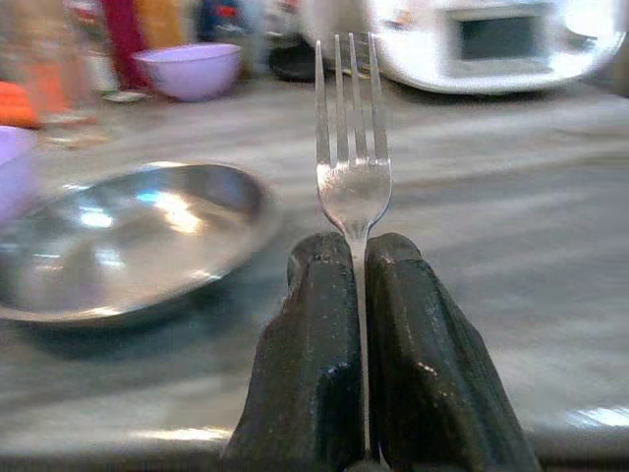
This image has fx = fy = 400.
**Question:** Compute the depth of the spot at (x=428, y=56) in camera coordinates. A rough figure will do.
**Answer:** Approximately 45 cm.

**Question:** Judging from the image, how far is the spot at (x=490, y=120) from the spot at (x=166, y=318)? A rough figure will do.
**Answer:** Approximately 36 cm.

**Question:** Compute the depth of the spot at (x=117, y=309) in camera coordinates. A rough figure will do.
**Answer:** Approximately 16 cm.

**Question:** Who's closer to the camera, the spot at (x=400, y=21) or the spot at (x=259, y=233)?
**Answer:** The spot at (x=259, y=233).

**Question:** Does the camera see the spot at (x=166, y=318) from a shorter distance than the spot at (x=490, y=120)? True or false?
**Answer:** True.

